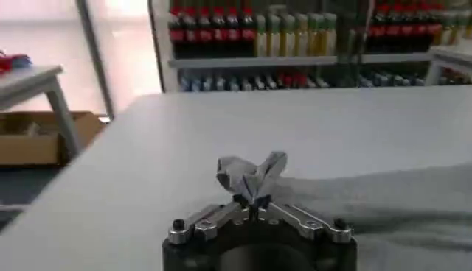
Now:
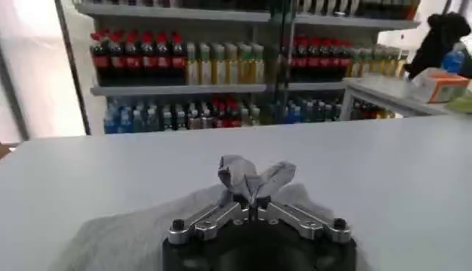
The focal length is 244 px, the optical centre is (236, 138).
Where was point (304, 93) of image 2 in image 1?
[378, 67]
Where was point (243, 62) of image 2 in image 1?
[312, 33]
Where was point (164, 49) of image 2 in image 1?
[236, 21]
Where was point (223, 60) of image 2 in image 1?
[292, 31]
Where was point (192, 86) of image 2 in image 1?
[260, 58]
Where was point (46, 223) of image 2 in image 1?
[176, 152]
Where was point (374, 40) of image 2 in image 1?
out of view
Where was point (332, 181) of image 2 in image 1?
[440, 137]
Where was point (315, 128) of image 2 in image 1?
[408, 91]
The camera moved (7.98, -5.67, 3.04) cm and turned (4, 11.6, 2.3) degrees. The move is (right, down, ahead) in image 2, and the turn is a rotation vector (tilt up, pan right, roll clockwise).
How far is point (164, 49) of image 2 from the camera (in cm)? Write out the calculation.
Match in image 1: (236, 21)
Lens distortion: small
Corrected for the turn = (236, 21) rotated by (-4, -11.6, -2.3) degrees = (182, 40)
Parallax in x = 182 - 164 = 18 px
Pixels from centre = 182 - 236 = -54 px
Depth = (focal length × move right - pixels from centre × move ahead) / parallax = (244 × 7.98 - (-54) × 3.04) / 18 = (1947.12 - (-164.16)) / 18 = 2111.28 / 18 = 117.3 cm
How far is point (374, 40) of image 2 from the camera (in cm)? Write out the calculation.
Match in image 1: out of view, so can't triangulate
Depth ≈ 181.9 cm
